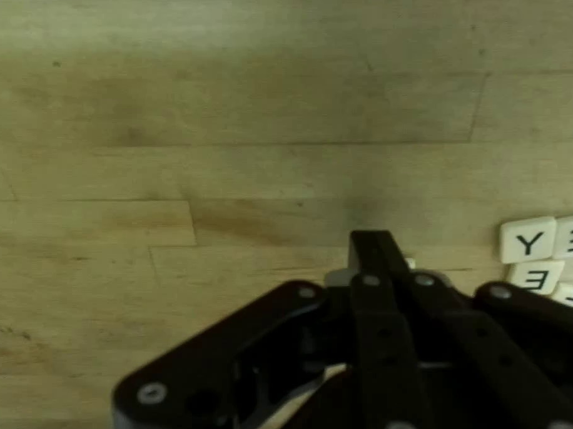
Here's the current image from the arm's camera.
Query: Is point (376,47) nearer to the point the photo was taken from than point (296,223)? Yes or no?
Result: Yes
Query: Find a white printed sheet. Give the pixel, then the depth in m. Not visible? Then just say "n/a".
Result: n/a
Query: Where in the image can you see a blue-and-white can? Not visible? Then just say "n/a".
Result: n/a
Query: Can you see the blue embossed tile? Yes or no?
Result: No
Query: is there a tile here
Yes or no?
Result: Yes
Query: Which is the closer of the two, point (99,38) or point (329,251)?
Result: Point (99,38)
